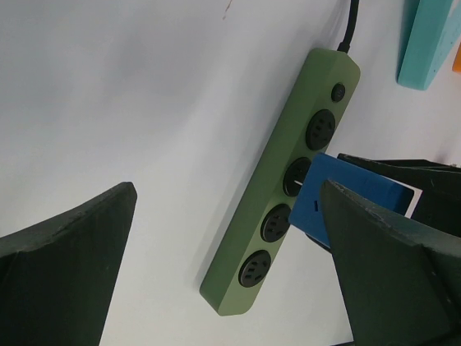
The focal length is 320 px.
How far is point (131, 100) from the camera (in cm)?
18.9
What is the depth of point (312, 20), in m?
0.261
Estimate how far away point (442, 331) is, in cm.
6.8
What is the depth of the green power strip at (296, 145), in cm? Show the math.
Actual span ≈ 23.4 cm
Opposite edges: (219, 314), (340, 52)
Span in pixels = √((340 - 219)² + (314 - 52)²) = 289 px
Distance from the camera = focal length · actual span / span in pixels = 320 · 23.4 / 289 = 25.9 cm
